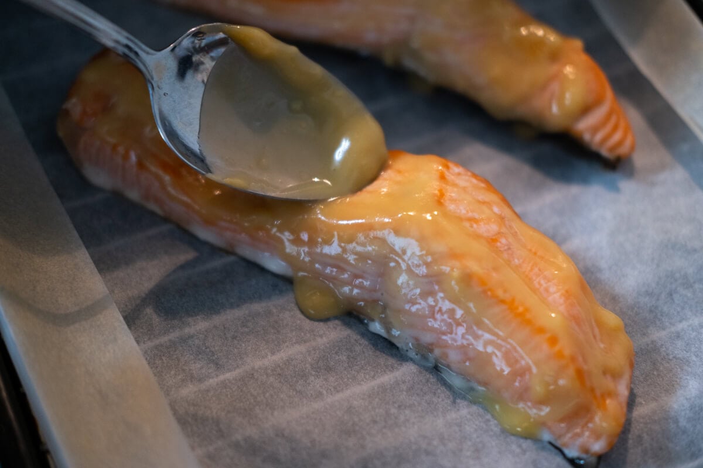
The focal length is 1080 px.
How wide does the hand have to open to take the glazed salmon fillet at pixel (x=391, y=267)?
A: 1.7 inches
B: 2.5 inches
A
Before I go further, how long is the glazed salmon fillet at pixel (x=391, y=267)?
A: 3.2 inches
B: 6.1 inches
B
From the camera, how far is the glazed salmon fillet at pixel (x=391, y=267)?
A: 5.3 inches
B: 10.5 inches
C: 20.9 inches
B
